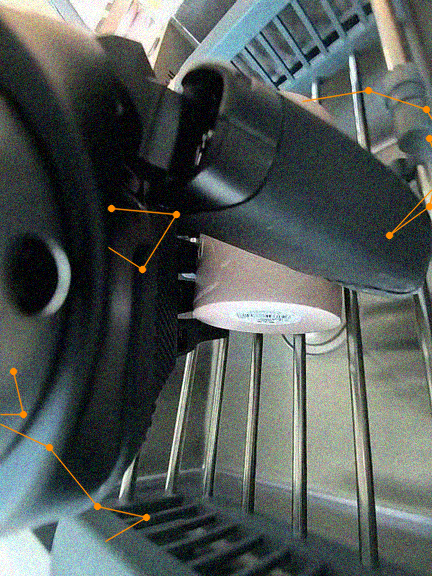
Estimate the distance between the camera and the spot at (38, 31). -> 4.5cm.
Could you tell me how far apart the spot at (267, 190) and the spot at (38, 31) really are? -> 5.1cm.
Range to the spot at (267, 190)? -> 6.5cm.
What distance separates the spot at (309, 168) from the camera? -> 6.8cm.
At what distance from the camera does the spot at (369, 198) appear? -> 7.9cm.
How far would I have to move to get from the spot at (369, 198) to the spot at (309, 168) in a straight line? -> 2.3cm.
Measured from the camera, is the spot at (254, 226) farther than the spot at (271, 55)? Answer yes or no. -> No.
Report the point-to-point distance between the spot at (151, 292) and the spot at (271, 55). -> 26.3cm.
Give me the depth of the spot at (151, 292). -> 7.0cm.
